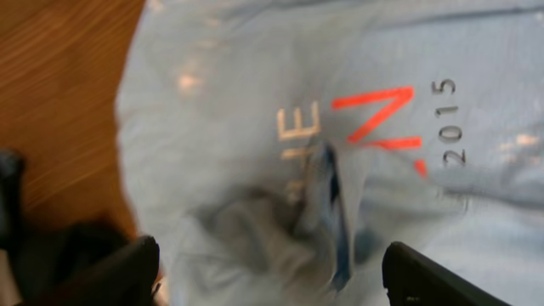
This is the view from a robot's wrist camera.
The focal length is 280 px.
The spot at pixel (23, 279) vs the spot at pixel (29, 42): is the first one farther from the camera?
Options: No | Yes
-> No
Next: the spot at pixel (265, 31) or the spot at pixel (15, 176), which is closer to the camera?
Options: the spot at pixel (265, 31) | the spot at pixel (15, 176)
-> the spot at pixel (265, 31)
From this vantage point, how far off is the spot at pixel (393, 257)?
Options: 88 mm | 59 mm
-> 88 mm
